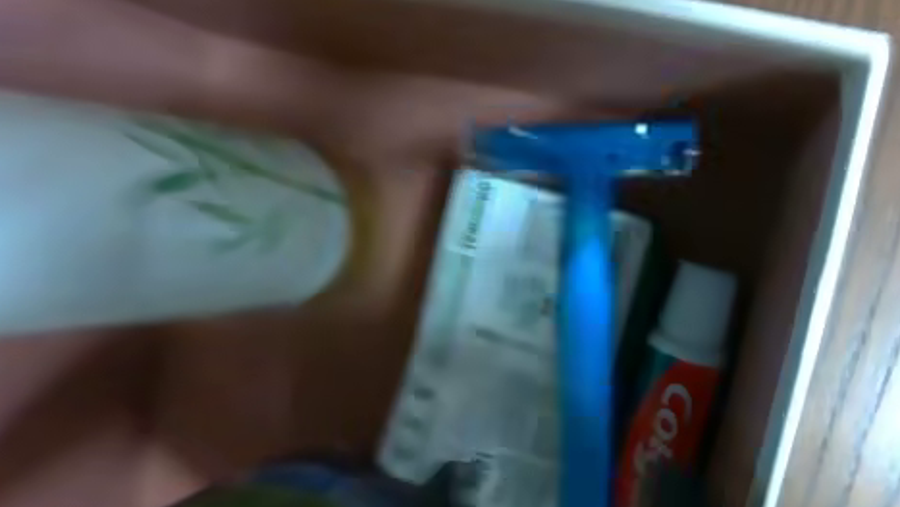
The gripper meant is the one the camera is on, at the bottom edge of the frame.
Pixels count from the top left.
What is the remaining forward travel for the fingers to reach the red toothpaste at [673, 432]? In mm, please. 41 mm.
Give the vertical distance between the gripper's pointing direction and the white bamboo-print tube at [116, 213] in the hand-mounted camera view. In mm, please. 31 mm up.
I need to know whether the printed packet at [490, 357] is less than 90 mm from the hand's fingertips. Yes.
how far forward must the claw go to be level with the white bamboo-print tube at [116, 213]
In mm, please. 38 mm.
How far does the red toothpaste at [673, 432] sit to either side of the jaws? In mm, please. 31 mm right.
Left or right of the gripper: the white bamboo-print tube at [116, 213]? Left.
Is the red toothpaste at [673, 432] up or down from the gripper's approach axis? Down.
